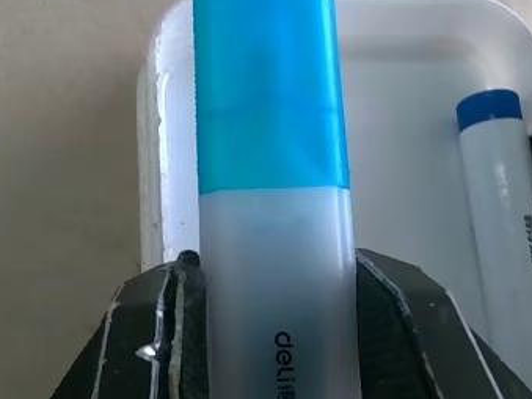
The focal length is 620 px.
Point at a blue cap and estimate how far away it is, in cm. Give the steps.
Location: (266, 30)
Endpoints: (197, 77), (339, 70)
Apparent size = sqrt((339 - 197)^2 + (77 - 70)^2) = 142 px
Physical size: about 2.2 cm
Depth = focal length * physical size / apparent size = 620 * 2.2 / 142 = 9.6 cm
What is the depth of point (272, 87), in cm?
9.2
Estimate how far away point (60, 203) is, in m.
0.133
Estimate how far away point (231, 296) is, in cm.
8.7
